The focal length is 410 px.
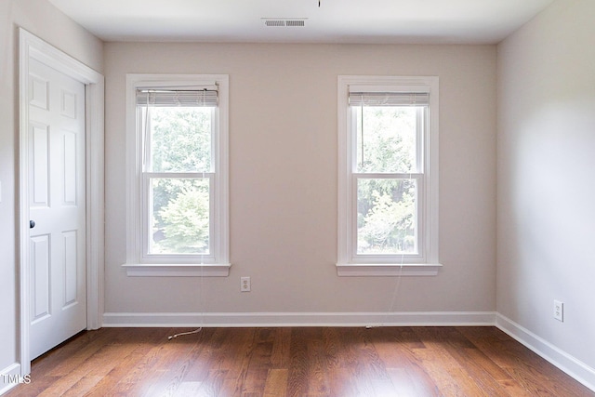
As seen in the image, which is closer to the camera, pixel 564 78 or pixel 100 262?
pixel 564 78

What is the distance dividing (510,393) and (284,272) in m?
1.81

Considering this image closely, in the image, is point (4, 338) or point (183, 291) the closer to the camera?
point (4, 338)

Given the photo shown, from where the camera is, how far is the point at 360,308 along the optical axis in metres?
3.48

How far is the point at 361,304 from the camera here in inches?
137

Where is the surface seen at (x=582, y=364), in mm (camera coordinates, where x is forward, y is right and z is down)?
(2486, 1727, 1009)

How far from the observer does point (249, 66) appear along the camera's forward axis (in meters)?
3.45

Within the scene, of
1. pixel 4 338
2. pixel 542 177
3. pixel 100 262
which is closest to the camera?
pixel 4 338

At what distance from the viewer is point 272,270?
3.46 m

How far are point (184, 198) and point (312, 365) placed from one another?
1718mm

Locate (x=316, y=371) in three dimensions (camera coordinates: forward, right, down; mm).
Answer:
(2586, 120, 1090)

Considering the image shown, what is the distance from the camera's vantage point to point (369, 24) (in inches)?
122

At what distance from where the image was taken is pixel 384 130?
3506mm

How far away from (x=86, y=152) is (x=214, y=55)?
1314mm

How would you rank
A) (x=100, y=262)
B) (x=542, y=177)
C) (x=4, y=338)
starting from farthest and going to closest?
(x=100, y=262), (x=542, y=177), (x=4, y=338)

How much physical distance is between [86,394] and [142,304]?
1.19 metres

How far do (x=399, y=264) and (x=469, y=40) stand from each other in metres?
1.96

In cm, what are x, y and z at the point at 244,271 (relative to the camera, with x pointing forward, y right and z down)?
(346, -45, 62)

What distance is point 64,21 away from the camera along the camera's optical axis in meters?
2.93

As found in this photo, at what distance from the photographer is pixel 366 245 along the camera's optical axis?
11.5ft

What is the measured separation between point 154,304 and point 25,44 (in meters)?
2.12

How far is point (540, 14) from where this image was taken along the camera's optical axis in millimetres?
2893

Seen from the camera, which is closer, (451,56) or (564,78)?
(564,78)
